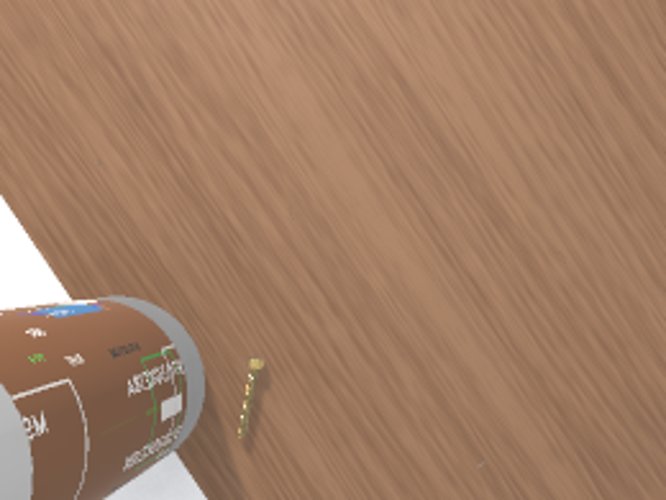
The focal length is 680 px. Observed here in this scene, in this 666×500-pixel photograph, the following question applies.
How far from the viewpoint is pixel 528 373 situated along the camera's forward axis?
225 mm

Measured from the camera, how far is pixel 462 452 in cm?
23.0

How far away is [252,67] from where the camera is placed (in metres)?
0.245

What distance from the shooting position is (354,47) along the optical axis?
0.779 ft

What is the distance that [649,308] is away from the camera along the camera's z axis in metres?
0.217

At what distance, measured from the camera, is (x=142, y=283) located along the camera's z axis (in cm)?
25.2

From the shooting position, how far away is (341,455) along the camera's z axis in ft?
0.782

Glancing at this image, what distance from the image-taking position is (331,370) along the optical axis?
23.9 centimetres

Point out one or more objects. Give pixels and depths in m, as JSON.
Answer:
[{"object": "bolt", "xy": [249, 393], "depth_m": 0.241}]
